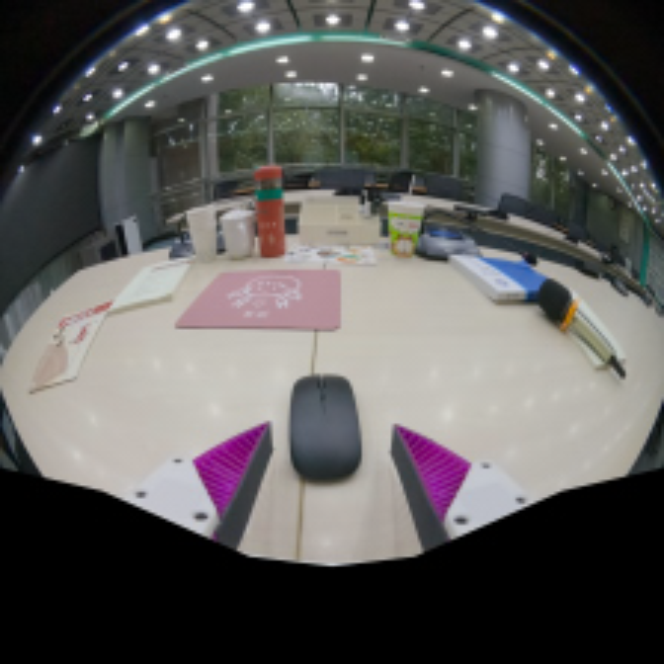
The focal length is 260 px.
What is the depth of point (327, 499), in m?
0.167
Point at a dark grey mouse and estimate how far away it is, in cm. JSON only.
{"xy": [327, 443], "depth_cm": 18.5}
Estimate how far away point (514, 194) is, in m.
2.786
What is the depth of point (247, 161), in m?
4.111
